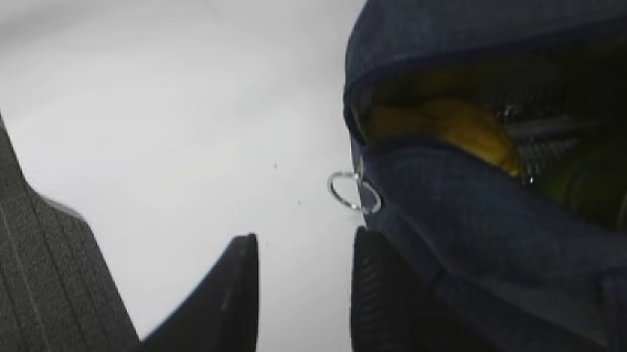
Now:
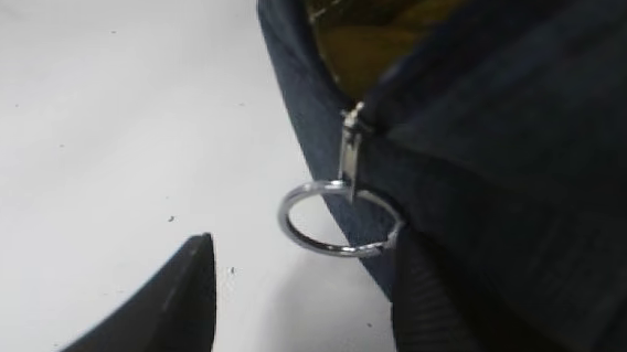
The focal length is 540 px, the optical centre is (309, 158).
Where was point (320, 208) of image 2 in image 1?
[353, 187]
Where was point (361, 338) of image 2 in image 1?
[348, 257]
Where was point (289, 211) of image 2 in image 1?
[336, 183]
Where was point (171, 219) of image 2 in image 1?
[273, 165]
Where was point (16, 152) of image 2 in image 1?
[200, 99]
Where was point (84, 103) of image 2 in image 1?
[244, 82]
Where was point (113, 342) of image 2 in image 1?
on the gripper
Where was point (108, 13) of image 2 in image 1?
[273, 28]
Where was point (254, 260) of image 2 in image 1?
[308, 202]
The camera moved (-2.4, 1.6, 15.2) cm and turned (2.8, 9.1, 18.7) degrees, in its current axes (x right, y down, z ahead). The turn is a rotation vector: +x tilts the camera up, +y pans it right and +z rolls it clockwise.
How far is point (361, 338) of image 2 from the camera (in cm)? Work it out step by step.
In image 1: (348, 257)
Lens distortion: small
Corrected for the turn = (348, 257) rotated by (-2.8, -9.1, -18.7) degrees = (298, 280)
Disparity in x = 298 - 361 = -63 px
Pixels from centre = 298 - 309 = -11 px
Depth = (focal length · move right - pixels from centre · move ahead) / disparity = (540 · (-2.4) - (-11) · 15.2) / (-63) = (-1296 - (-167.2)) / (-63) = -1128.8 / (-63) = 17.9 cm
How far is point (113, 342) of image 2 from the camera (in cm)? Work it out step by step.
In image 1: it moves with the camera, so can't triangulate
Depth by eye ≈ 7.7 cm
